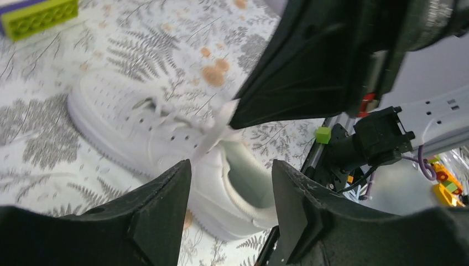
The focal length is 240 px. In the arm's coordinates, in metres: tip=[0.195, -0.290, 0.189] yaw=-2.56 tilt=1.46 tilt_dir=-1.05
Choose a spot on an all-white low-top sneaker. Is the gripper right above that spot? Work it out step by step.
All-white low-top sneaker: at (137, 130)
Spot straight below the gripper: (160, 222)
Error right in the picture: about -0.053 m
Error up in the picture: about 0.072 m
Picture right, in the arm's axes = (cos(yaw), sin(yaw)) = (cos(-2.56), sin(-2.56)) = (-0.836, -0.549)
Picture up, in the arm's axes = (-sin(yaw), cos(yaw)) = (0.549, -0.836)
Move = error right * picture right + error up * picture up = -0.053 * (-0.836, -0.549) + 0.072 * (0.549, -0.836) = (0.084, -0.031) m
New position = tip + move = (0.195, -0.290) + (0.084, -0.031) = (0.279, -0.321) m
Distance to move = sqrt(0.084^2 + (-0.031)^2) = 0.090 m
Lined up (within 0.02 m)? 0.090 >= 0.02, so no
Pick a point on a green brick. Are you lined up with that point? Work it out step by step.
Green brick: at (25, 21)
Spot straight below the gripper: (160, 222)
Error right in the picture: about -0.203 m
Error up in the picture: about 0.202 m
Picture right, in the arm's axes = (cos(yaw), sin(yaw)) = (cos(-2.56), sin(-2.56)) = (-0.836, -0.549)
Picture up, in the arm's axes = (-sin(yaw), cos(yaw)) = (0.549, -0.836)
Move = error right * picture right + error up * picture up = -0.203 * (-0.836, -0.549) + 0.202 * (0.549, -0.836) = (0.281, -0.057) m
New position = tip + move = (0.195, -0.290) + (0.281, -0.057) = (0.476, -0.347) m
Distance to move = sqrt(0.281^2 + (-0.057)^2) = 0.287 m
Lined up (within 0.02 m)? 0.287 >= 0.02, so no
